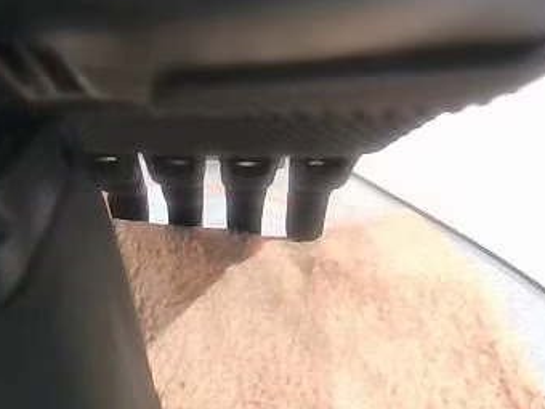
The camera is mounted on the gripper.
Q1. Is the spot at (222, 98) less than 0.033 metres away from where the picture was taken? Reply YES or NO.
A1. NO

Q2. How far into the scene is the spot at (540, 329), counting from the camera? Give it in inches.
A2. The z-distance from the camera to the spot at (540, 329) is 8.7 inches.

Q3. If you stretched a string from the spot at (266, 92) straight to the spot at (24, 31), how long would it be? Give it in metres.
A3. Taking depth into account, the spot at (266, 92) and the spot at (24, 31) are 0.029 metres apart.

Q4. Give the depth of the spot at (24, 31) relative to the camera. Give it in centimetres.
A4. Seen from the camera, the spot at (24, 31) lies at a depth of 5.3 centimetres.

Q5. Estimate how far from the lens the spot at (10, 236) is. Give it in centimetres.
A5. The distance between the lens and the spot at (10, 236) is 4.7 centimetres.

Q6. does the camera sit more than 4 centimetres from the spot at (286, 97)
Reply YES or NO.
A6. YES

